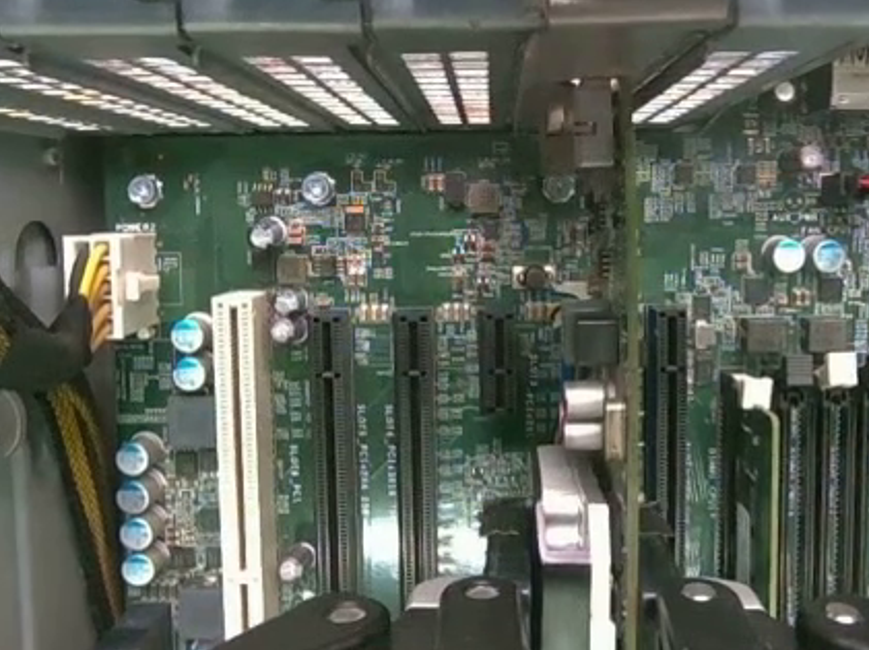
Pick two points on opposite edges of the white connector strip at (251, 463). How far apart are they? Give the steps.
True size ≈ 1.2 cm
Endpoints: (220, 465), (274, 463)
Apparent size = sqrt((274 - 220)^2 + (465 - 463)^2) = 54 px
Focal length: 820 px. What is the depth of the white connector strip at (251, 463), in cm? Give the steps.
Depth = focal length * true size / apparent size = 820 * 1.2 / 54 = 18.2 cm
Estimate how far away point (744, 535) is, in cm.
20.1
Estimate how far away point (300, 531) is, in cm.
20.1
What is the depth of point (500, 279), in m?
0.20
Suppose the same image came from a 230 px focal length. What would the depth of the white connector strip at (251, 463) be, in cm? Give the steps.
Depth = focal length * true size / apparent size = 230 * 1.2 / 54 = 5.1 cm
